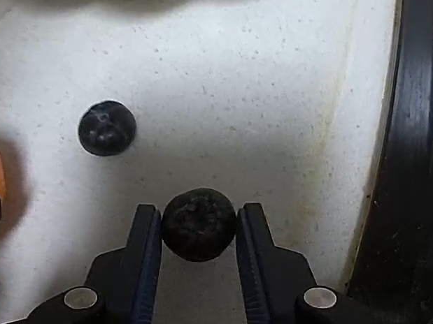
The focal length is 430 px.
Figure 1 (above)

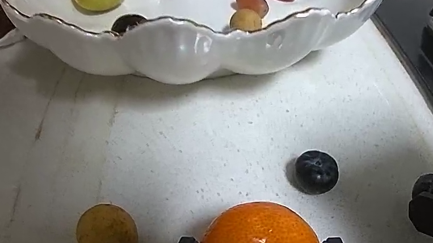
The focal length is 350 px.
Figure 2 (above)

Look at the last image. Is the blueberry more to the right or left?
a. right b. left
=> a
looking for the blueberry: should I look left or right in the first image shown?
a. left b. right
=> a
